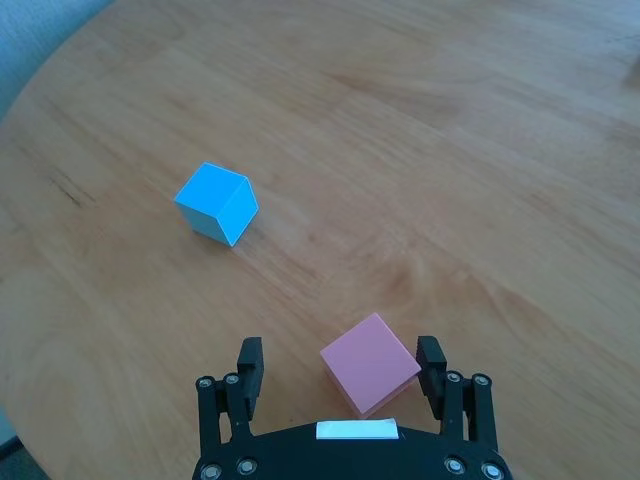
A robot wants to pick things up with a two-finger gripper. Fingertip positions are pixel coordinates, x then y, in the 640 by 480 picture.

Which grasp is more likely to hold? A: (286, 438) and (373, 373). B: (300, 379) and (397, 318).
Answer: B

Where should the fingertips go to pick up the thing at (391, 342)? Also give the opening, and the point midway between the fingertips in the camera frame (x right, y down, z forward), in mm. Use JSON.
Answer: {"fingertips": [[320, 408], [412, 340]], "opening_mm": 53, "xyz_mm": [24, 59, 180]}

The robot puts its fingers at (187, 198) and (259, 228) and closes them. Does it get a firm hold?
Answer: Yes

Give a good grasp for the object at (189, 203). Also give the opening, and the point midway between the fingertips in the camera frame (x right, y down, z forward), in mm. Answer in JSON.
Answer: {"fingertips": [[172, 210], [274, 215]], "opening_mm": 63, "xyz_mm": [-55, -19, 233]}

